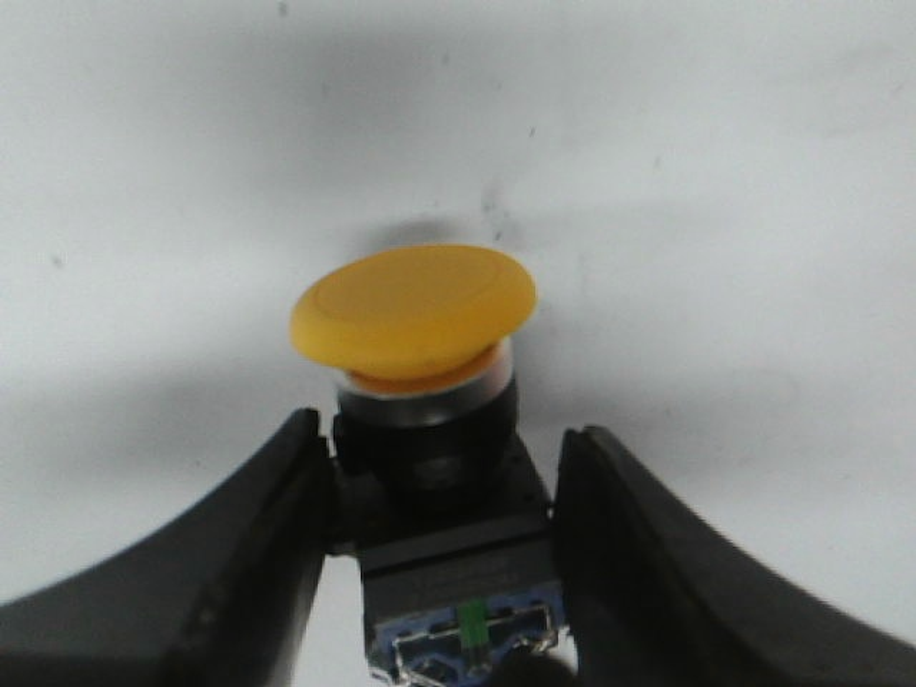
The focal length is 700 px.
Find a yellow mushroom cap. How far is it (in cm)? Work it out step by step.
Location: (402, 314)
Edge pixels: (291, 330), (535, 295)
Span in the image = sqrt((535 - 291)**2 + (330 - 295)**2) = 246 px
Physical span ~ 4.0 cm
Depth = focal length * physical span / span in the image = 700 * 4.0 / 246 = 11.4 cm
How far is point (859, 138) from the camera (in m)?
0.167
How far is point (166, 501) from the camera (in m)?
0.159
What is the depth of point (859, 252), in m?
0.174
